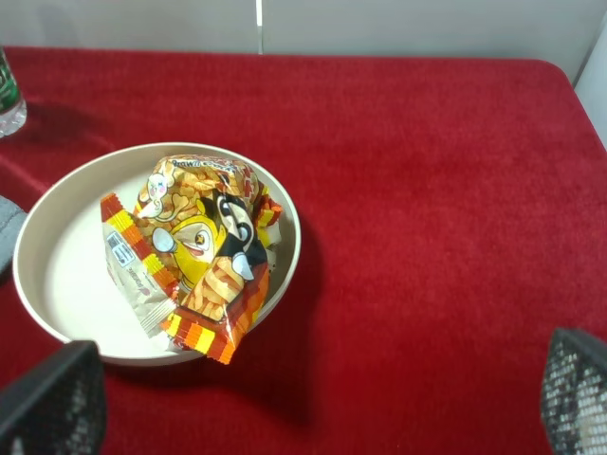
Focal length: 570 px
I'd like the distance from the camera to the snack bag near 195,251. Roughly is fine.
42 cm.

I'd like the distance from the camera to pixel 46,81. Roughly is fine.
61 cm.

I'd like the distance from the camera to pixel 522,75. Roughly is fine.
64 cm.

